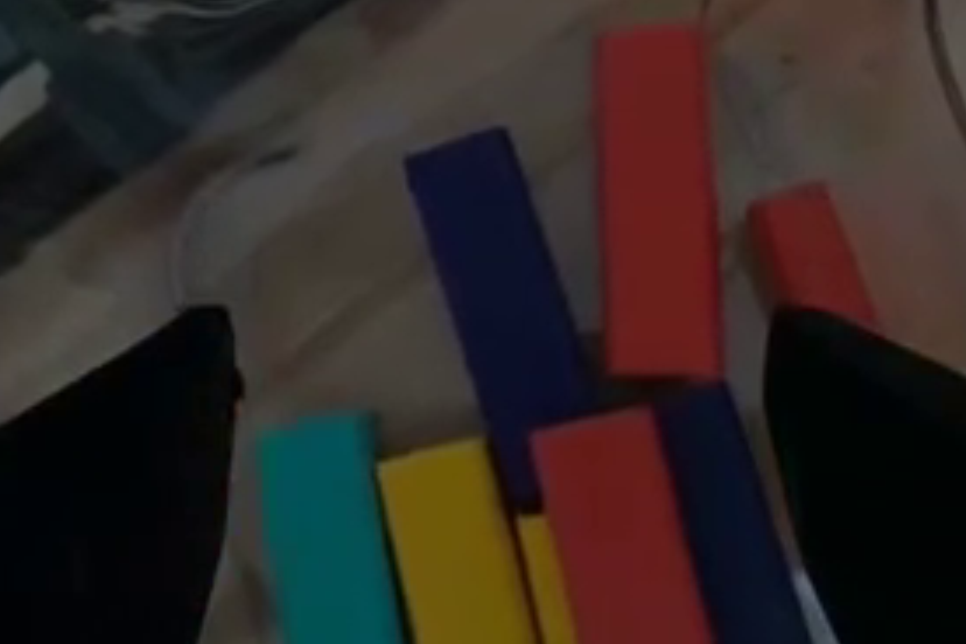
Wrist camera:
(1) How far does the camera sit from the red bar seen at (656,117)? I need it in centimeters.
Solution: The distance from the camera to the red bar seen at (656,117) is 24.3 cm.
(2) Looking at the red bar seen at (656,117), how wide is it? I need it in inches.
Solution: To grasp the red bar seen at (656,117), the gripper must open about 0.9 in.
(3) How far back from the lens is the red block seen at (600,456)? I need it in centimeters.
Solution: Measured from the camera, the red block seen at (600,456) is 21.8 cm away.
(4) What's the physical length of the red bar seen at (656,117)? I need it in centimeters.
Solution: The true length of the red bar seen at (656,117), not its pixel size, is 7.4 cm.
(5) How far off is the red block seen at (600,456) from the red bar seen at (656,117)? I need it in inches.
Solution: Straight-line distance, the red bar seen at (656,117) to the red block seen at (600,456): 2.9 in.
